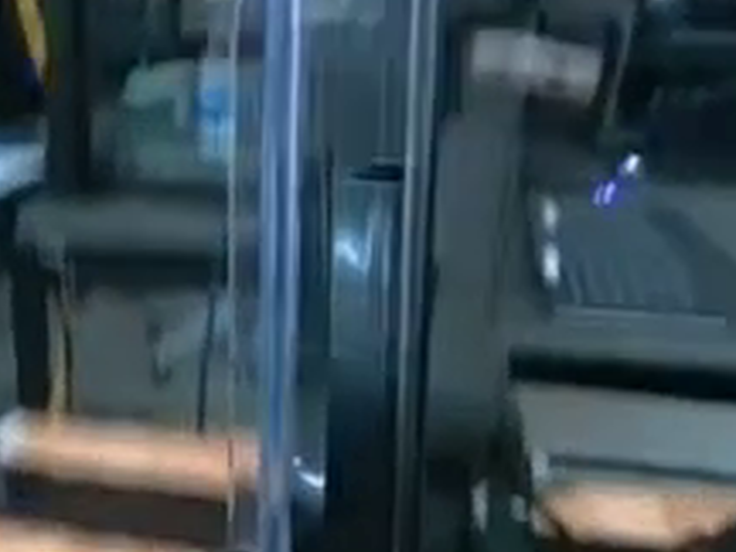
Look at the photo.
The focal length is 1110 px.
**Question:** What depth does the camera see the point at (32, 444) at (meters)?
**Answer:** 0.956 m

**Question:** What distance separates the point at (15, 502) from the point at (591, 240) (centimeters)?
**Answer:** 74.9 cm

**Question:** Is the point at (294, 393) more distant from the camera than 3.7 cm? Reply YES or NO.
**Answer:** YES

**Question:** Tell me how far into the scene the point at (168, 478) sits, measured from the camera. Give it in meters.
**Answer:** 0.918 m

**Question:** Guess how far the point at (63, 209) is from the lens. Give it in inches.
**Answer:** 47.0 in

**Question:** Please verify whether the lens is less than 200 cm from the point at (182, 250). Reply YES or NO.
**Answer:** YES

